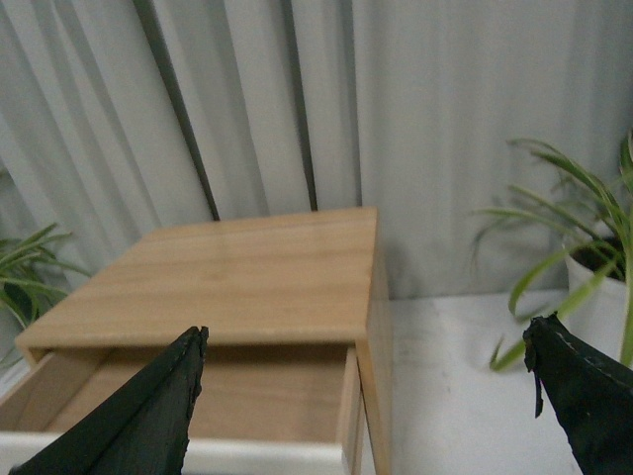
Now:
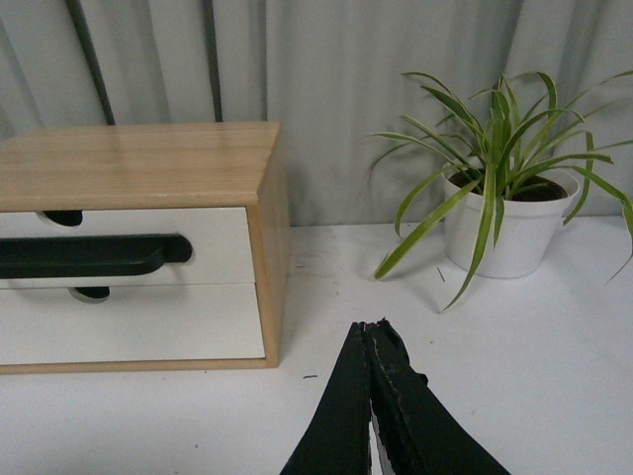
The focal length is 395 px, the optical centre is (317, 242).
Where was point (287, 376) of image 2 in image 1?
out of view
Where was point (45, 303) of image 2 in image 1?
hidden
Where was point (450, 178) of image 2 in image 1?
[574, 254]
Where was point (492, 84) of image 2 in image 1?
[618, 141]
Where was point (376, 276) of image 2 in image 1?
[491, 367]
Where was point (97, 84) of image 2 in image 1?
[202, 182]
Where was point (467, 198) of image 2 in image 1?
[603, 284]
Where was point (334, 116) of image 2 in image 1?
[433, 191]
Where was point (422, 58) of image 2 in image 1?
[530, 125]
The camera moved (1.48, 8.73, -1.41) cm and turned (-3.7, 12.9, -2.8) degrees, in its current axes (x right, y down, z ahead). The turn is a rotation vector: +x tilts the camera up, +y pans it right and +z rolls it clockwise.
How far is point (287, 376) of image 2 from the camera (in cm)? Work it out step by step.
Same point in image 1: out of view, so can't triangulate
Estimated depth ≈ 42.3 cm
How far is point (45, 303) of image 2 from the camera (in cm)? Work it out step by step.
Same point in image 1: hidden, so can't triangulate
Estimated depth ≈ 37.8 cm
